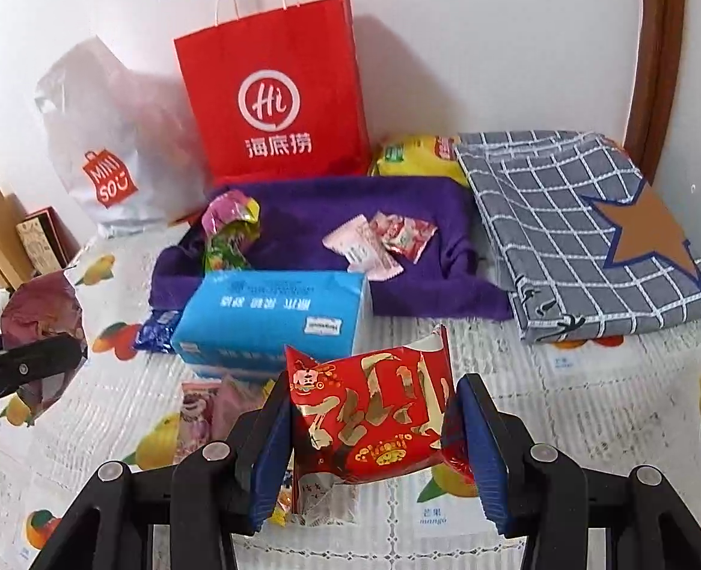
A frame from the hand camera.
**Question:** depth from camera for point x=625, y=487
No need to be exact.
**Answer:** about 6 centimetres

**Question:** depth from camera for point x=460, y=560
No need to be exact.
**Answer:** about 18 centimetres

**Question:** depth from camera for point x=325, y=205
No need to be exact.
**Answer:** about 49 centimetres

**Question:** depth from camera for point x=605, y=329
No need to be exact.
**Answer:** about 27 centimetres

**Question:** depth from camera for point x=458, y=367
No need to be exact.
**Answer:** about 29 centimetres

